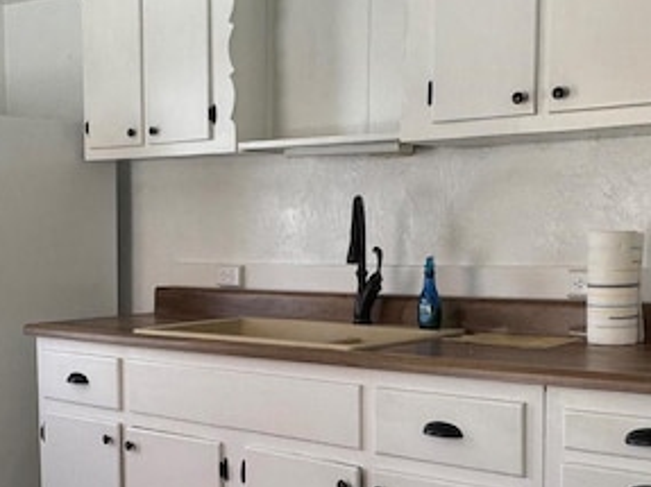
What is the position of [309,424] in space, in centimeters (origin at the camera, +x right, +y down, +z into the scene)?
(-4, 47, 263)

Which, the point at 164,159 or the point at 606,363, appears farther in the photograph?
the point at 164,159

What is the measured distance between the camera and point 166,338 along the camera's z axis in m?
2.94

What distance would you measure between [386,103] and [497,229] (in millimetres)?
540

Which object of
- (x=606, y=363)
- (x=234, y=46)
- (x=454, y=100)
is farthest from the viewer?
(x=234, y=46)

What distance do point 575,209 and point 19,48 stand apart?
263 cm

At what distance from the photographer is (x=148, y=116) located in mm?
3529

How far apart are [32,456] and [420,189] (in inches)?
68.2

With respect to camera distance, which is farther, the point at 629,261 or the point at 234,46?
the point at 234,46

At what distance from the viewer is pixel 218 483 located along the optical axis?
2.83 meters

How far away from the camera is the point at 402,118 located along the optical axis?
116 inches

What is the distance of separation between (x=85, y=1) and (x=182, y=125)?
67 centimetres

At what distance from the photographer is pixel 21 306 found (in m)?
3.64

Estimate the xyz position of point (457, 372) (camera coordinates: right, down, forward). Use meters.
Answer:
(0.29, 0.29, 2.36)

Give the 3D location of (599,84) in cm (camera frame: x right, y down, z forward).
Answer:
(65, -37, 258)

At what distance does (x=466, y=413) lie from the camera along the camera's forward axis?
2361 millimetres

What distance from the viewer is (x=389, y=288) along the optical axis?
3294 mm

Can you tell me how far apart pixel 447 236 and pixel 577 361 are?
893 millimetres

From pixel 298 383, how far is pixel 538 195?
89 cm

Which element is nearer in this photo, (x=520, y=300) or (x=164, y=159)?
(x=520, y=300)

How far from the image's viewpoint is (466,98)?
110 inches

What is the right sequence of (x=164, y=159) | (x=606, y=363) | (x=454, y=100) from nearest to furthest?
(x=606, y=363), (x=454, y=100), (x=164, y=159)

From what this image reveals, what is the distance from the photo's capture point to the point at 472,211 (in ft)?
10.2
